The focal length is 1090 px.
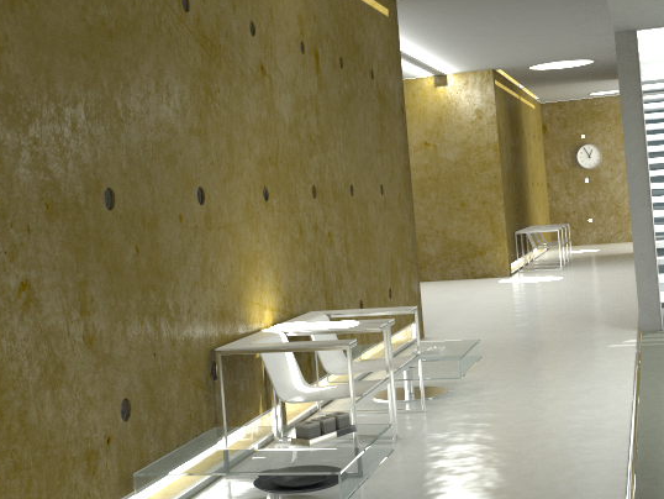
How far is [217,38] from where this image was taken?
5.98 meters

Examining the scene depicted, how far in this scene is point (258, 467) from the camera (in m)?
4.55

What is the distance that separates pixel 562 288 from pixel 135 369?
34.9 feet

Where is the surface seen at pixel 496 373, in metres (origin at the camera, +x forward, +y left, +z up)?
(8.24, -1.23, -0.92)

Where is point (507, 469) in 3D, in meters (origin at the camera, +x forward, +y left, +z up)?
(5.39, -0.85, -1.06)

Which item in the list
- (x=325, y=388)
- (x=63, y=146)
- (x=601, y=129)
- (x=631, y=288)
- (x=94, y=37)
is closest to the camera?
(x=63, y=146)

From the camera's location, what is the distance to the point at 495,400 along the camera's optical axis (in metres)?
7.18

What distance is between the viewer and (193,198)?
18.1 feet

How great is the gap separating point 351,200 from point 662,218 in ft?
10.2

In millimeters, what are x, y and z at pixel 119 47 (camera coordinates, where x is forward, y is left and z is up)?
(4830, 951, 901)

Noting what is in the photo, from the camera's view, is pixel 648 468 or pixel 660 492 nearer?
pixel 660 492

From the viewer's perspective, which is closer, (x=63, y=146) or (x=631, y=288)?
(x=63, y=146)

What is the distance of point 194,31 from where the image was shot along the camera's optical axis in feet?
18.6

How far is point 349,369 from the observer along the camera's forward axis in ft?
17.8

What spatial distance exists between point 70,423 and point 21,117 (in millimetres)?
1187

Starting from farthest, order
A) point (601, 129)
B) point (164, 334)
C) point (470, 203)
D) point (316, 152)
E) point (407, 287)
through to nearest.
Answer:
1. point (601, 129)
2. point (470, 203)
3. point (407, 287)
4. point (316, 152)
5. point (164, 334)

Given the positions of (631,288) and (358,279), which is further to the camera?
(631,288)

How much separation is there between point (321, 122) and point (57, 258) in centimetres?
385

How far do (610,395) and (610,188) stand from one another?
18210 mm

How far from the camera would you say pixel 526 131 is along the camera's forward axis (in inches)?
846

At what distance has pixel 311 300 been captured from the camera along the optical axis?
24.0ft

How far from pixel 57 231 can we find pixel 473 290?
1160 centimetres

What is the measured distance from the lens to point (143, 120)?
198 inches
